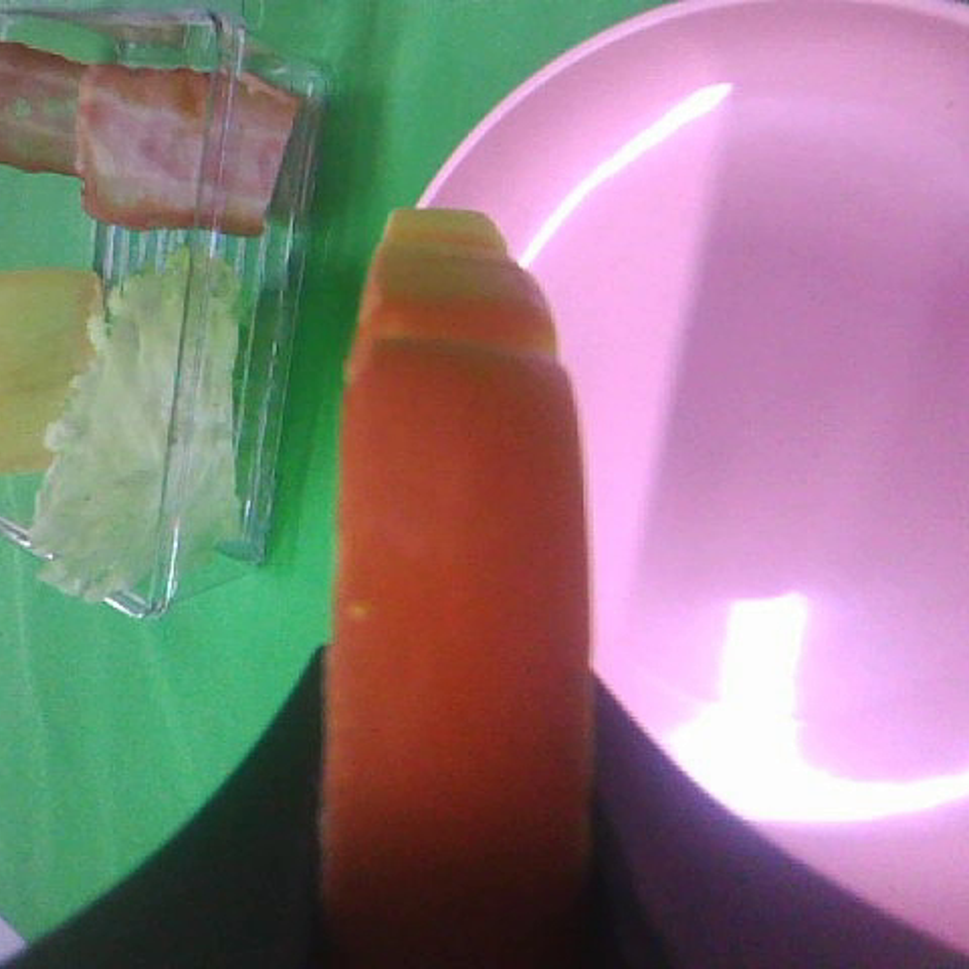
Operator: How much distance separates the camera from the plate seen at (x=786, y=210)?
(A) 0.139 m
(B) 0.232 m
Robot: B
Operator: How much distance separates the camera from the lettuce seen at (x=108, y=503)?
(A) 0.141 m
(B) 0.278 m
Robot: B
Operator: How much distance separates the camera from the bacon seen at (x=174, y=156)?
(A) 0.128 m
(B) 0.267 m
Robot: B
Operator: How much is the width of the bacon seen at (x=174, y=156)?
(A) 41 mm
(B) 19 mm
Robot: A
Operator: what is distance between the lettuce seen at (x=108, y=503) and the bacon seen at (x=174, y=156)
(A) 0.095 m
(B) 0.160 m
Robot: A
